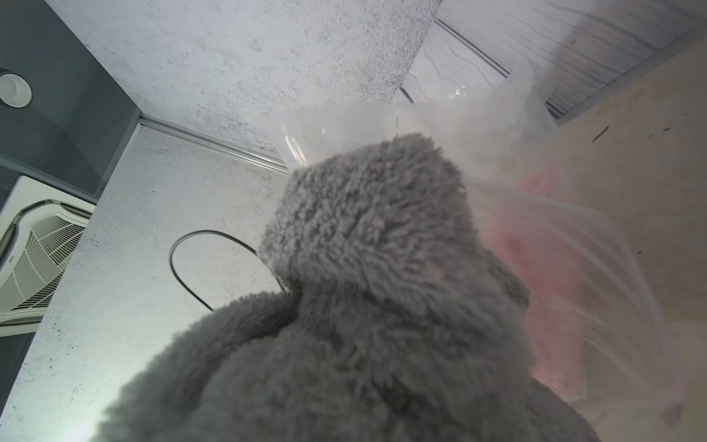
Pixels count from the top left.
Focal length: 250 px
**Question:** Could you tell me how far apart point (x=642, y=164) and point (x=163, y=107) really are? A rough figure will do. Answer in a sentence.
**Answer:** A string stretched from point (x=642, y=164) to point (x=163, y=107) would measure 39 inches.

**Question:** Point (x=111, y=255) to point (x=200, y=214), how far? A rough figure will do. Tell me briefly.
**Answer:** From point (x=111, y=255) to point (x=200, y=214) it is 10 inches.

**Question:** What is the true 3D distance from point (x=61, y=353) to point (x=148, y=283)? A rough figure will do. Tell me briefly.
**Answer:** As the crow flies, point (x=61, y=353) to point (x=148, y=283) is 9 inches.

**Question:** What's the depth to point (x=158, y=343)? A rough figure will do. Answer in a sentence.
**Answer:** From the viewpoint of this photo, point (x=158, y=343) is 27 inches away.

**Question:** Give the depth of point (x=642, y=164) relative to the camera. A rough figure will do. Tell me briefly.
**Answer:** Judging by eye, point (x=642, y=164) is 10 inches from the camera.

**Question:** Can you tell how far point (x=61, y=353) is from the camera? A rough figure will do. Tell me briefly.
**Answer:** The camera sees point (x=61, y=353) at a depth of 25 inches.

